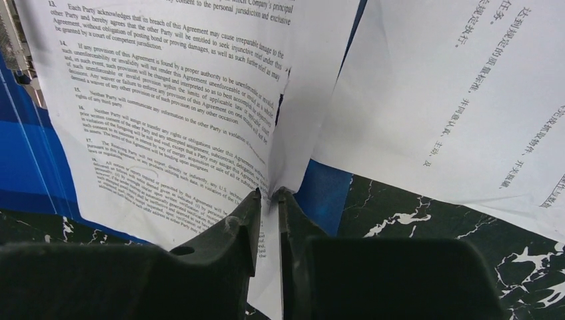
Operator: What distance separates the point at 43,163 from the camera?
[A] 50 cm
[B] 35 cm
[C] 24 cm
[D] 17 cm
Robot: [C]
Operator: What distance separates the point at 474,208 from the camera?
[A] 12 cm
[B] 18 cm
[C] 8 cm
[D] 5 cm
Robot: [B]
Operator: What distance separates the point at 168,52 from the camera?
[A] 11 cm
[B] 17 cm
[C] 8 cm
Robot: [B]
